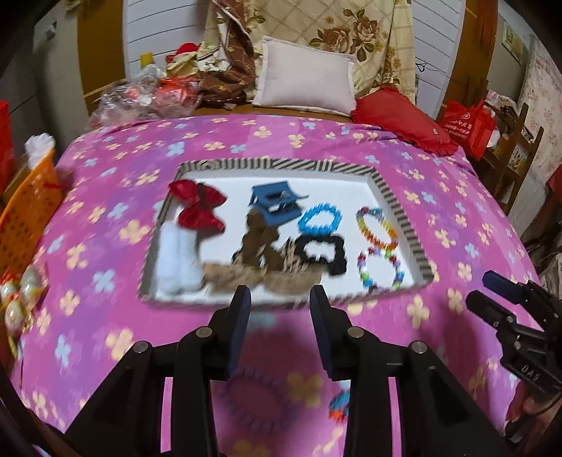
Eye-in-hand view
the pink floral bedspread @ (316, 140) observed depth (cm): 43
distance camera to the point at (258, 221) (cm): 25
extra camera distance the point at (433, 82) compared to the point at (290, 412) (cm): 61
